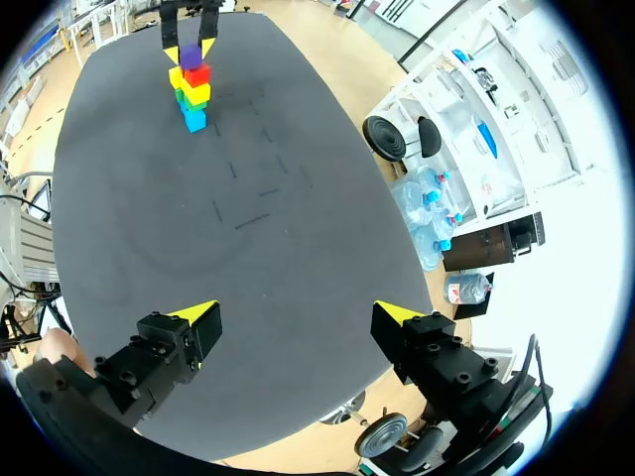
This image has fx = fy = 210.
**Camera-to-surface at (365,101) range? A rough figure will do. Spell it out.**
one thousand five hundred eighty-eight millimetres

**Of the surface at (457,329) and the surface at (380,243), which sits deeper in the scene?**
the surface at (457,329)

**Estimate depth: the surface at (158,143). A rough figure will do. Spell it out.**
two hundred seventy-three millimetres

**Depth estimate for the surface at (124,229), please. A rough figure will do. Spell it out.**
two hundred thirty-two millimetres

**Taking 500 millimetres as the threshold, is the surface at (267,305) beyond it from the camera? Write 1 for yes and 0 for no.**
0

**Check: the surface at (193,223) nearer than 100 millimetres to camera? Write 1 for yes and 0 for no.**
0

